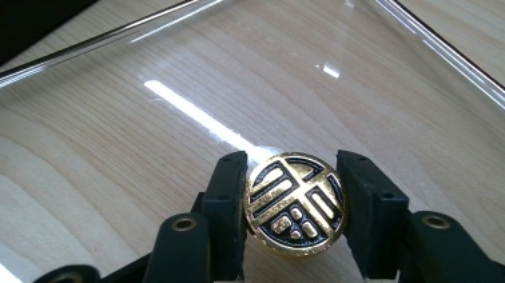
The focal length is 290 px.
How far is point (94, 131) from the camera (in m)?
0.137
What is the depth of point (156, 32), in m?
0.160
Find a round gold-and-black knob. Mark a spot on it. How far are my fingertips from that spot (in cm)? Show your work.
Where the fingertips would meet: pixel (289, 170), depth: about 11.2 cm
Round gold-and-black knob: pixel (294, 204), depth: about 7.7 cm
Ahead = object depth - fingertip depth = 7.7 - 11.2 = -3.5 cm
Right of the fingertips: about -0.1 cm
Down from the fingertips: about 0.7 cm
Straight-line distance = sqrt(ahead^2 + right^2 + down^2) = sqrt((-3.5)^2 + (-0.1)^2 + 0.7^2) = 3.6 cm
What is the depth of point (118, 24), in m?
0.161
